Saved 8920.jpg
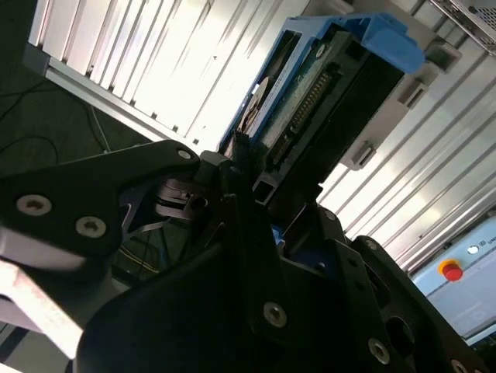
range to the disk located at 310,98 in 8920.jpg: 4.6 inches
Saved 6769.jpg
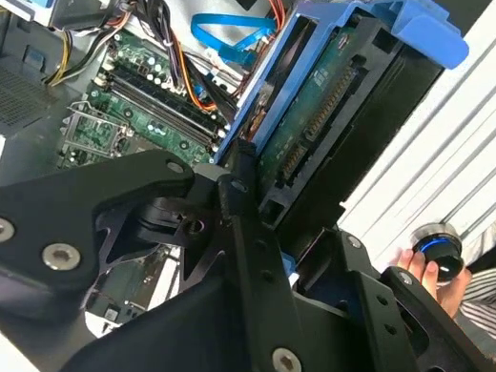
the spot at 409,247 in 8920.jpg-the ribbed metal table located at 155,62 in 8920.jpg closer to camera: the ribbed metal table located at 155,62 in 8920.jpg
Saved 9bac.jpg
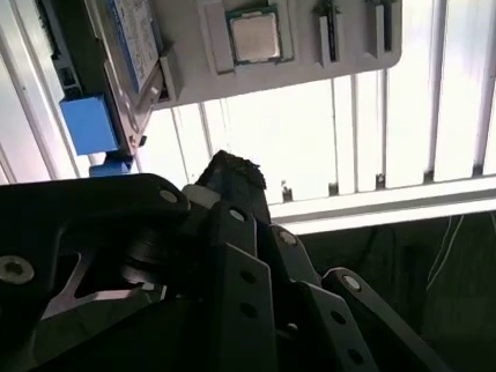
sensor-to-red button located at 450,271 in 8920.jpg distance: 20.6 inches
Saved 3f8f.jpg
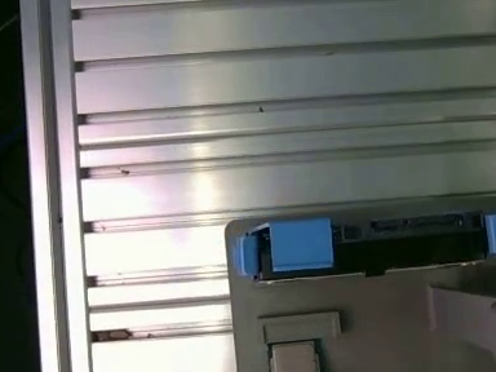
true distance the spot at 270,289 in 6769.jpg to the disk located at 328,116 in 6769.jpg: 2.4 inches
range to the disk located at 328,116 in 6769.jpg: 4.5 inches
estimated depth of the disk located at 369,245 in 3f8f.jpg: 8.6 inches
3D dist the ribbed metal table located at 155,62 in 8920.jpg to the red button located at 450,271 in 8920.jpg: 23.5 inches
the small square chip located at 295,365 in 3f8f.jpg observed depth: 13.6 inches
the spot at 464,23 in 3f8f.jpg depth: 15.3 inches
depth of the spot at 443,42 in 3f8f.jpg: 15.4 inches
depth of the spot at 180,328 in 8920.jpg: 2.4 inches
